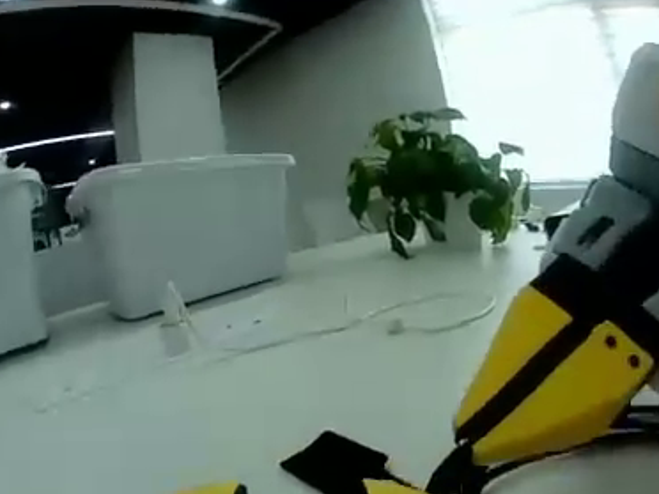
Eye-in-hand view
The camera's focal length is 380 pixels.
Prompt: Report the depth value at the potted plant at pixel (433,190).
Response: 0.764m

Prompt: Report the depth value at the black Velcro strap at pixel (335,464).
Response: 0.155m

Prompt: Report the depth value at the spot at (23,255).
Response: 0.429m

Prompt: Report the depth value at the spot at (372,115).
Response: 2.905m

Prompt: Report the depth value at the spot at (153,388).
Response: 0.271m

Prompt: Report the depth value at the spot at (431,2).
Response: 2.329m

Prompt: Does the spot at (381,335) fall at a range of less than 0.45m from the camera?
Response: yes

